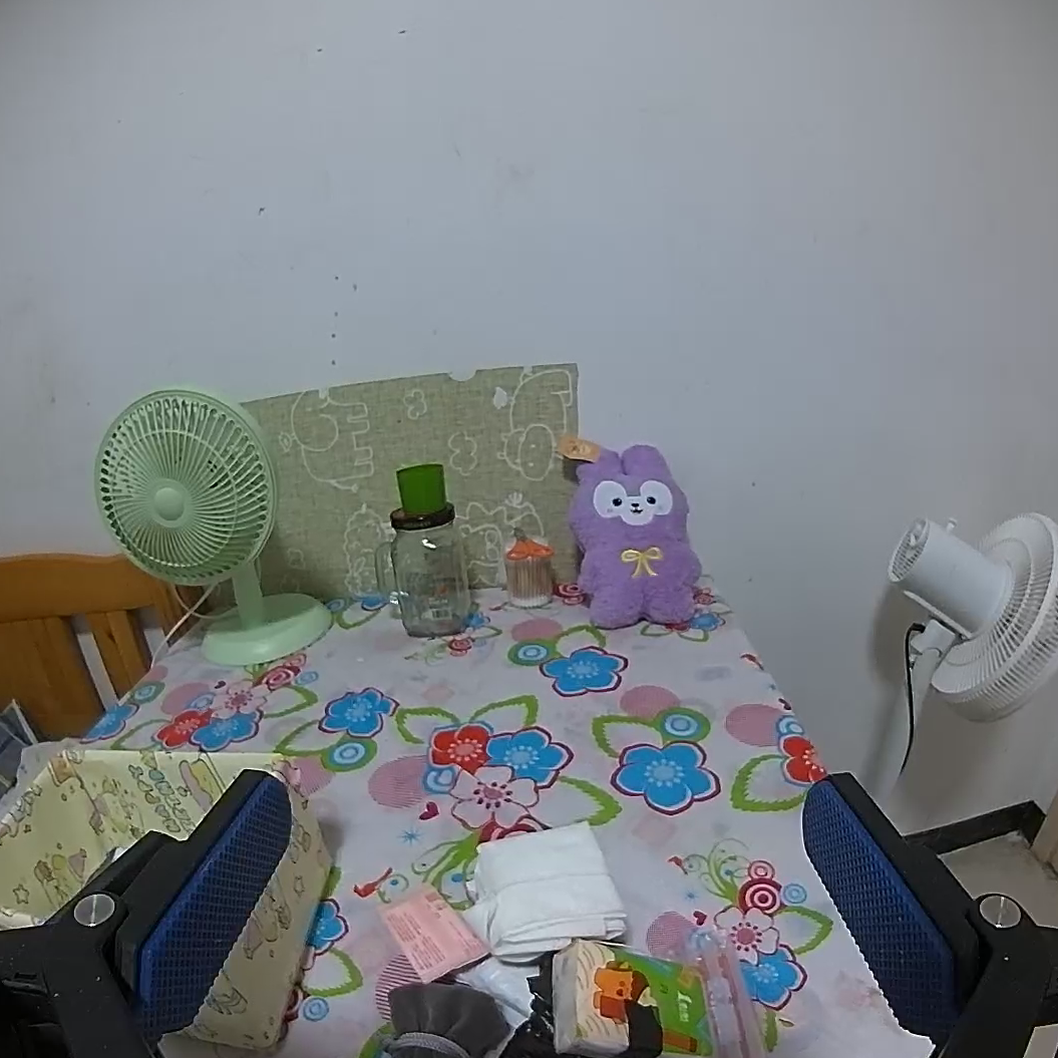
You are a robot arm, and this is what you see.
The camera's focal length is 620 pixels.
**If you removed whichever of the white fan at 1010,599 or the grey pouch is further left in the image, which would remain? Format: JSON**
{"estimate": "the white fan"}

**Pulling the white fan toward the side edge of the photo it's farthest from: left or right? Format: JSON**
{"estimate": "left"}

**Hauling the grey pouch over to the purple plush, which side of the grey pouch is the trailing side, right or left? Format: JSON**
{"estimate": "left"}

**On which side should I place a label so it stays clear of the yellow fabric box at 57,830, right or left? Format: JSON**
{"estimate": "right"}

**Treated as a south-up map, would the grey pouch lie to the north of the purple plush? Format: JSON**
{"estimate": "yes"}

